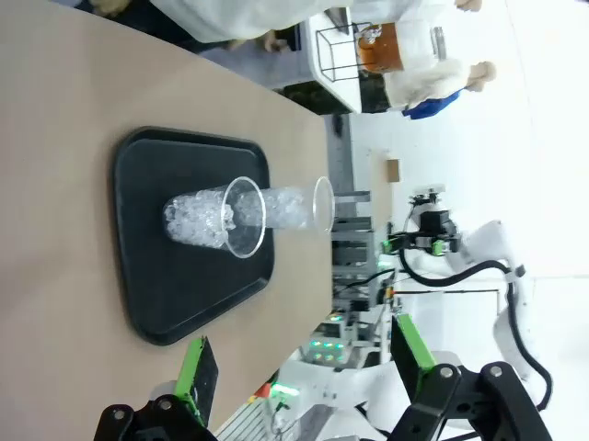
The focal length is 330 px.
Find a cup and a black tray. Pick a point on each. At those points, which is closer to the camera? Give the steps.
Cup: pixel (205, 218), depth ≈ 35.6 cm
Black tray: pixel (179, 285), depth ≈ 42.2 cm
Compare the depths: 35.6 < 42.2
Answer: cup
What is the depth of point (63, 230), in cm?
26.8
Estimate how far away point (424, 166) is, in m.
3.485
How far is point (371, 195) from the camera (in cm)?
231.0
